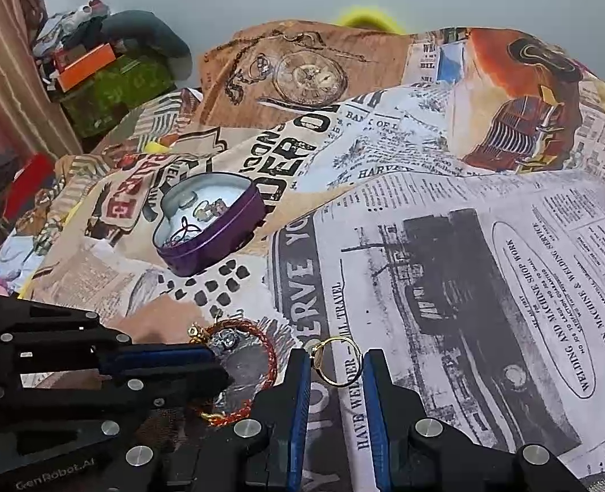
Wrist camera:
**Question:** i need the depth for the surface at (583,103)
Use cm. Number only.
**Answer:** 35.9

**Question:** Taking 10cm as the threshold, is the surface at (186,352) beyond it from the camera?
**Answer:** yes

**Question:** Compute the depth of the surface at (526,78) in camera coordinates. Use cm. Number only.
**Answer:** 42.3

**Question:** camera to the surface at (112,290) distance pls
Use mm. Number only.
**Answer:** 286

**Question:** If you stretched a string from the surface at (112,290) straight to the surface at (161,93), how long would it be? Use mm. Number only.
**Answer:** 1664

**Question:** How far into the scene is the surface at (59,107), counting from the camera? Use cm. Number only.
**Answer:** 141.2

